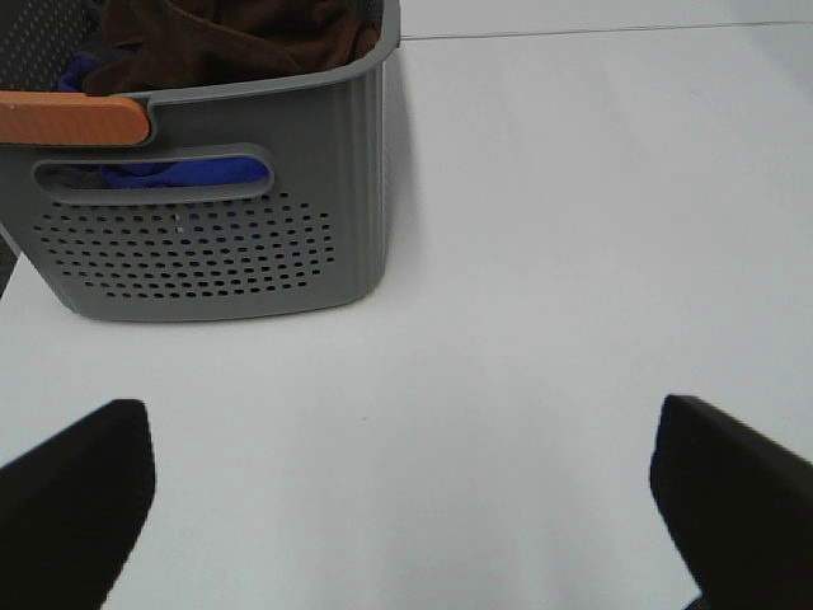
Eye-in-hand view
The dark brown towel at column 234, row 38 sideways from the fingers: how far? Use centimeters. 11.0 cm left
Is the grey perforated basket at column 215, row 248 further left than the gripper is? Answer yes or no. yes
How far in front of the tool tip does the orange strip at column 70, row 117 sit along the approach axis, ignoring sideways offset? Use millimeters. about 192 mm
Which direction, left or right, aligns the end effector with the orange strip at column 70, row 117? left
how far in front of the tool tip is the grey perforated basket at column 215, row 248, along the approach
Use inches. about 10.0 in
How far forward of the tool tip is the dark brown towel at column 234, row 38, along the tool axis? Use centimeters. about 35.8 cm
